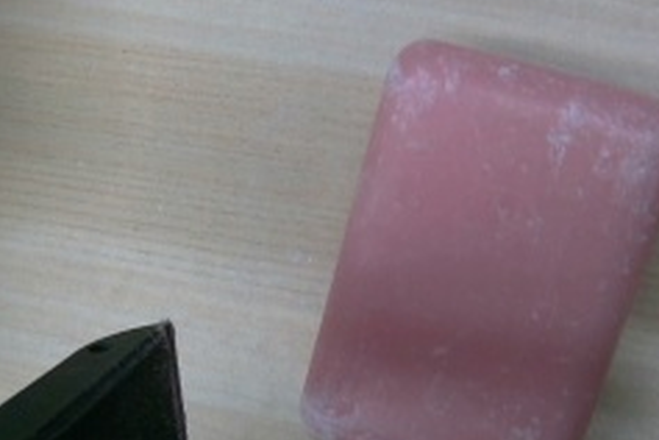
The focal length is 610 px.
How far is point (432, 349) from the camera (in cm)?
10.7
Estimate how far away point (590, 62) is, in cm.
12.3
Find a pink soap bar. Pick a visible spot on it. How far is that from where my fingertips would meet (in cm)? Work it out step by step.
Where the fingertips would meet: at (469, 341), depth ≈ 11.2 cm
Pink soap bar: at (518, 176), depth ≈ 10.1 cm
Ahead = object depth - fingertip depth = 10.1 - 11.2 = -1.1 cm
Right of the fingertips ≈ 0.7 cm
Down from the fingertips ≈ -2.8 cm
Straight-line distance = sqrt(ahead^2 + right^2 + down^2) = sqrt((-1.1)^2 + 0.7^2 + (-2.8)^2) = 3.1 cm
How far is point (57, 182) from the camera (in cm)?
14.7
